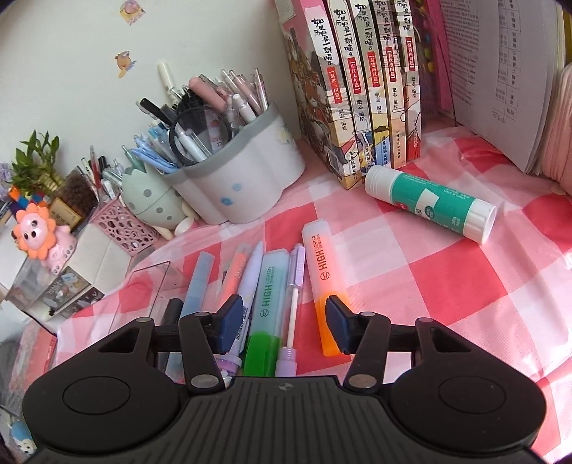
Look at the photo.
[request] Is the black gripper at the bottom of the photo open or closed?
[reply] It is open.
[request] Is the camera more than 13 centimeters away from the orange highlighter near (324, 271)? Write 1 for yes and 0 for no.
[reply] 1
[request] what depth is the green highlighter near (268, 303) at
[reply] 20.0 centimeters
[request] What's the camera's distance to the lilac pen near (294, 286)?
[reply] 20.4 centimeters
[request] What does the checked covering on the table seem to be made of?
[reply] It seems to be made of fabric.
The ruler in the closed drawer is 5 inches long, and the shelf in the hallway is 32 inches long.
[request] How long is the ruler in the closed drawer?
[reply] The ruler in the closed drawer is 5 inches long.
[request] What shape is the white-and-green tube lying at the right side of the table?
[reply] It is shaped like a cylinder.
